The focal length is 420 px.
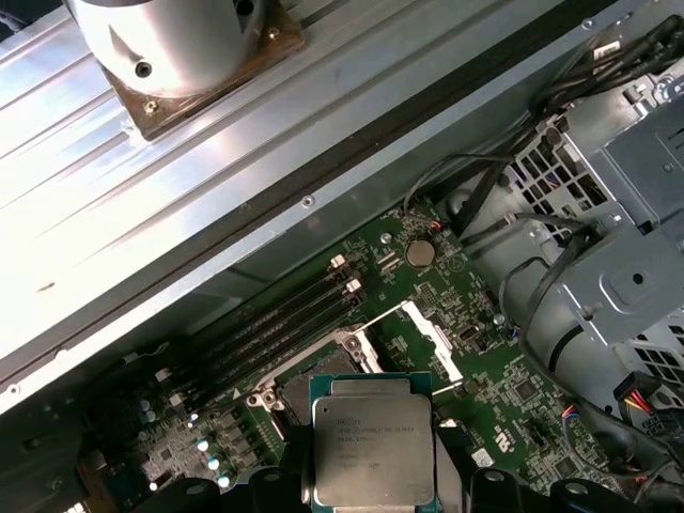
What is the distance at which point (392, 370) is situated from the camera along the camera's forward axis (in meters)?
0.30

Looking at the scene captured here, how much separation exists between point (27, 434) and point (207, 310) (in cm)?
11.8

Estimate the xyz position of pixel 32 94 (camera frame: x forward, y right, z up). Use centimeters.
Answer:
(34.9, -25.9, 14.0)

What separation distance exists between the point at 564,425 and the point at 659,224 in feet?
0.49

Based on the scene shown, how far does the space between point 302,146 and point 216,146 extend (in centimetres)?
7.3

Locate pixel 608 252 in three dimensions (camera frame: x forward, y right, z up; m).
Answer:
(0.228, 0.145, 0.005)

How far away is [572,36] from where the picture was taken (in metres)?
0.18

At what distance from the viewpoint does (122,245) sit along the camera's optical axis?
1.102ft

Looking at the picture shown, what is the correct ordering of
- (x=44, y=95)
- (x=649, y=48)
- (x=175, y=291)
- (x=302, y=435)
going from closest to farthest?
(x=302, y=435), (x=175, y=291), (x=649, y=48), (x=44, y=95)

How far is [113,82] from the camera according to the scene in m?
0.34

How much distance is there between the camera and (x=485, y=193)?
32.5 cm

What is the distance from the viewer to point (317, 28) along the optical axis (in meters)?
0.35

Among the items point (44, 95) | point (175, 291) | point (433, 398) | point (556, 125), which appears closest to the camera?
point (175, 291)

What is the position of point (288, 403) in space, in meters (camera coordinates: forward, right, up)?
(0.303, -0.039, -0.101)

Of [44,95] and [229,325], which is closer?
[229,325]

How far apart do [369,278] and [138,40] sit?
0.758 ft

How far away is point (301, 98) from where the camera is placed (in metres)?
0.35

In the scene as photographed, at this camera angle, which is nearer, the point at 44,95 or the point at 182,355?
the point at 182,355

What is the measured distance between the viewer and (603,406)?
0.31 m

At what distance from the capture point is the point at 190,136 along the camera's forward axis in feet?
1.15

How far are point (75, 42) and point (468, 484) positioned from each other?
43.4 centimetres

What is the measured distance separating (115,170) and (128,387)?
17.3 cm
